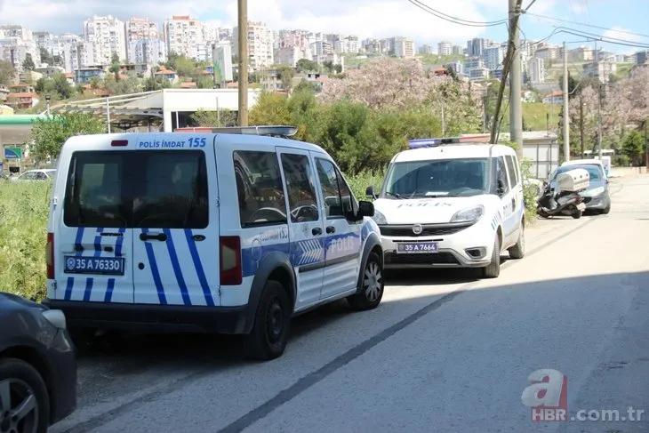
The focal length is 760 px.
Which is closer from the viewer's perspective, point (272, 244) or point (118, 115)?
point (272, 244)

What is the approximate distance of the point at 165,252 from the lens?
643 centimetres

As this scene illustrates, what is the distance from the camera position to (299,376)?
6.47m

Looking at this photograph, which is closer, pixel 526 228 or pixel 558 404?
pixel 558 404

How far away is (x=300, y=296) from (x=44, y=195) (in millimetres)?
6023

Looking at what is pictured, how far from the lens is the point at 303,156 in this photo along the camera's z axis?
7930 mm

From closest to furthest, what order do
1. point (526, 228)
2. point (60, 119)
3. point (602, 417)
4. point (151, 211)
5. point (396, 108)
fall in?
point (602, 417)
point (151, 211)
point (526, 228)
point (60, 119)
point (396, 108)

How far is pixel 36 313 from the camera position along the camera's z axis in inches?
178

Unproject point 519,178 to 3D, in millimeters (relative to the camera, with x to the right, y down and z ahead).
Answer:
(3801, -745, 14875)

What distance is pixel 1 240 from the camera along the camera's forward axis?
855cm

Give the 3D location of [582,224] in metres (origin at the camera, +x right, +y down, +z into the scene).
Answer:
(7.34, 0.23, 21.70)

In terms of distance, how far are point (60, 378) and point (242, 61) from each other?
10.6m

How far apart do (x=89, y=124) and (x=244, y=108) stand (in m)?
29.0

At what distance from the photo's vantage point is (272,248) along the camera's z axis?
689cm

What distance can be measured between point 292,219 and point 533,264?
7342 mm

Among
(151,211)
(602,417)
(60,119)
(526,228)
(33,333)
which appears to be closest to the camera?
(33,333)

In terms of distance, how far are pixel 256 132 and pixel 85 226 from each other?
2.05 m

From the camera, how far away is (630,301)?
9.50m

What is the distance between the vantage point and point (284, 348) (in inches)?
286

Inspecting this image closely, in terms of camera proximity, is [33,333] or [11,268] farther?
[11,268]

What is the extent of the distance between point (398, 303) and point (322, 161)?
2.58 m

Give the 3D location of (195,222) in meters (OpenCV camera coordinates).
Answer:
(-1.08, 0.05, 6.40)

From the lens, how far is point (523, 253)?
1459 centimetres
